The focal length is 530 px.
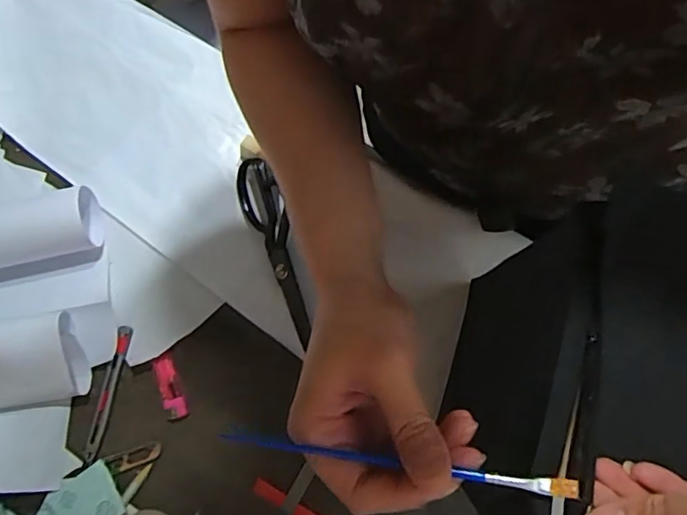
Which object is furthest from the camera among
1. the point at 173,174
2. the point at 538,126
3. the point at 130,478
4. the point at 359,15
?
the point at 173,174

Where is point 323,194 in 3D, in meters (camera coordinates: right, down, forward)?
(-0.012, -0.038, 0.326)

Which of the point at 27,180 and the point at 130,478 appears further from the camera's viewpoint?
the point at 27,180

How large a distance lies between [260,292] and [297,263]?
5.9 centimetres

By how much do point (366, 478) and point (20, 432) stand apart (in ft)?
1.57

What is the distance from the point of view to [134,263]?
0.62 metres

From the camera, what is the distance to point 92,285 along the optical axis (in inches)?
23.39

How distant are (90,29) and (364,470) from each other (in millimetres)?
665

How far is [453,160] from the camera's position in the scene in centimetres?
35.2

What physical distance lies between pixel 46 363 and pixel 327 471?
1.412ft

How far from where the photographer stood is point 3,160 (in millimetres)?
658

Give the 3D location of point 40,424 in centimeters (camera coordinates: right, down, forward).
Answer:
(-31.7, 17.5, 56.7)

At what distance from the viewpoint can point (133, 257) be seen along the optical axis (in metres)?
0.62

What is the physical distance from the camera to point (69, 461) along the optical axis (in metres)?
0.58

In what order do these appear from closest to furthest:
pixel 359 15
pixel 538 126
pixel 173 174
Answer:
1. pixel 359 15
2. pixel 538 126
3. pixel 173 174

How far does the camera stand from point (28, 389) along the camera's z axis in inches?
22.08

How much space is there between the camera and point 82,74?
0.66m

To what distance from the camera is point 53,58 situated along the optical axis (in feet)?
2.19

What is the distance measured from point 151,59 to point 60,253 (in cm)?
26.3

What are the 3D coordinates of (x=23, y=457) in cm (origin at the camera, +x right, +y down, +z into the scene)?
(-33.1, 20.7, 56.1)

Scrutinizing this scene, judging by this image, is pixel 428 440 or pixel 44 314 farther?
pixel 44 314

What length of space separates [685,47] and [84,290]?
577 millimetres

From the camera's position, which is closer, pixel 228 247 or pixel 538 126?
pixel 538 126
